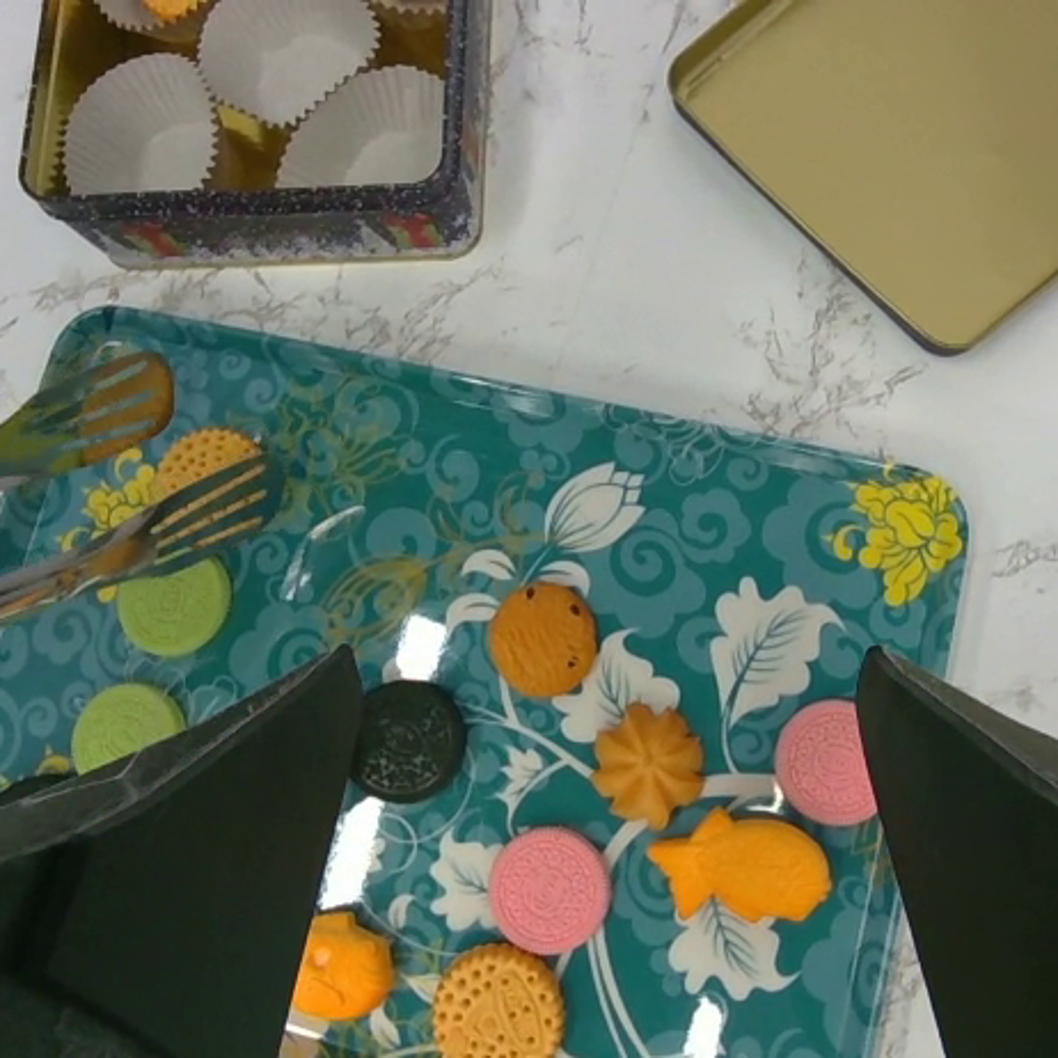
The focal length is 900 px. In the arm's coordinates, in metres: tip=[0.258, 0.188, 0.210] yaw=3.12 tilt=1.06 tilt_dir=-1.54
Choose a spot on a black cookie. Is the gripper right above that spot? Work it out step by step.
Black cookie: pixel (413, 731)
Where the gripper would land: (657, 704)
Gap right in the image: about -0.090 m
Gap up in the image: about -0.009 m
Image right, in the arm's axes = (cos(yaw), sin(yaw)) = (cos(3.12), sin(3.12)) = (-1.000, 0.022)
Image up, in the arm's axes = (-sin(yaw), cos(yaw)) = (-0.022, -1.000)
Move = gap right * image right + gap up * image up = -0.090 * (-1.000, 0.022) + (-0.009) * (-0.022, -1.000) = (0.090, 0.007) m
New position = tip + move = (0.258, 0.188) + (0.090, 0.007) = (0.348, 0.195) m
Length of the move = sqrt(0.090^2 + 0.007^2) = 0.090 m
Lined up (within 0.02 m)? 0.090 >= 0.02, so no
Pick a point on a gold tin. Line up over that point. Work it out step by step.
Gold tin: pixel (956, 147)
Where the gripper would land: (657, 704)
Gap right in the image: about 0.126 m
Gap up in the image: about 0.226 m
Image right, in the arm's axes = (cos(yaw), sin(yaw)) = (cos(3.12), sin(3.12)) = (-1.000, 0.022)
Image up, in the arm's axes = (-sin(yaw), cos(yaw)) = (-0.022, -1.000)
Move = gap right * image right + gap up * image up = 0.126 * (-1.000, 0.022) + 0.226 * (-0.022, -1.000) = (-0.131, -0.223) m
New position = tip + move = (0.258, 0.188) + (-0.131, -0.223) = (0.127, -0.035) m
Length of the move = sqrt((-0.131)^2 + (-0.223)^2) = 0.259 m
Already lined up (within 0.02 m)? 0.259 >= 0.02, so no
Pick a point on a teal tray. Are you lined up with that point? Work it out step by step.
Teal tray: pixel (743, 562)
Where the gripper would land: (657, 704)
Gap right in the image: about 0.033 m
Gap up in the image: about 0.054 m
Image right, in the arm's axes = (cos(yaw), sin(yaw)) = (cos(3.12), sin(3.12)) = (-1.000, 0.022)
Image up, in the arm's axes = (-sin(yaw), cos(yaw)) = (-0.022, -1.000)
Move = gap right * image right + gap up * image up = 0.033 * (-1.000, 0.022) + 0.054 * (-0.022, -1.000) = (-0.034, -0.053) m
New position = tip + move = (0.258, 0.188) + (-0.034, -0.053) = (0.224, 0.135) m
Length of the move = sqrt((-0.034)^2 + (-0.053)^2) = 0.063 m
Lined up (within 0.02 m)? 0.063 >= 0.02, so no
